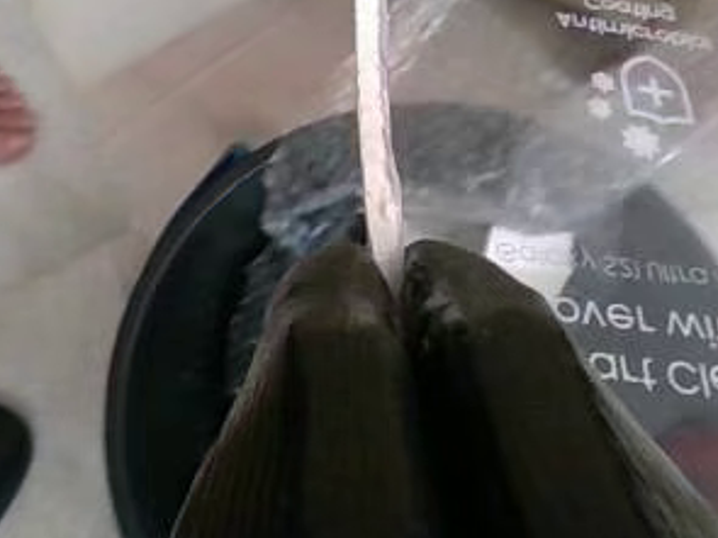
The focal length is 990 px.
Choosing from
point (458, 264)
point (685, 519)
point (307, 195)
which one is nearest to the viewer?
point (685, 519)

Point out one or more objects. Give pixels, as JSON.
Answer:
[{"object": "clear wrapper", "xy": [663, 8]}]

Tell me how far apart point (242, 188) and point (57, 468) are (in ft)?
1.064

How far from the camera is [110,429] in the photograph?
0.454m

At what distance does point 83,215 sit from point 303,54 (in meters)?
0.217

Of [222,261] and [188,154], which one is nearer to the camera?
[222,261]

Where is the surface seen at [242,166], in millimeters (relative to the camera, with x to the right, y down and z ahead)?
(-55, -48, 461)

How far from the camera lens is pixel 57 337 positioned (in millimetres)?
715

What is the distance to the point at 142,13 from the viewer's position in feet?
2.603

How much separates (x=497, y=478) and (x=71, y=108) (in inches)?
29.80

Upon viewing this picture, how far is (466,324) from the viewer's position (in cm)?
7.4

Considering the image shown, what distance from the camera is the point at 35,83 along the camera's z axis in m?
0.774

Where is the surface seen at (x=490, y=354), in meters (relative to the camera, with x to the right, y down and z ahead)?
(0.009, 0.006, 0.071)

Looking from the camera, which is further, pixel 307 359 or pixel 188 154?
pixel 188 154

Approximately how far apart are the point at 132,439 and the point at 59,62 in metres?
0.427

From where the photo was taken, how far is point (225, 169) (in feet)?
1.525

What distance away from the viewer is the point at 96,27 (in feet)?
2.586

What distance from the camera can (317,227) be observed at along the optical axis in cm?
50.1
